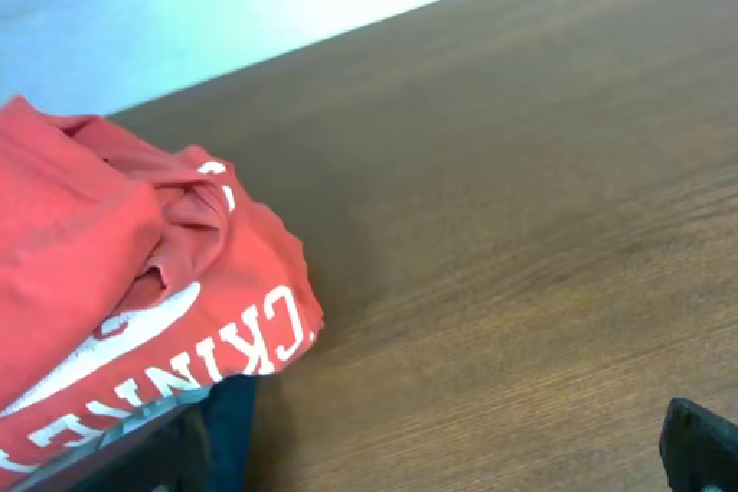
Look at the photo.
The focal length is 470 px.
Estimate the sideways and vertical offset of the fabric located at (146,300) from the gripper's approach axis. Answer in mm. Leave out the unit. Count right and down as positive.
-150, 51
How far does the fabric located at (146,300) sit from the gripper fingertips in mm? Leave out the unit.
207
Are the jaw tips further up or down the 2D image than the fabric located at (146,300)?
down
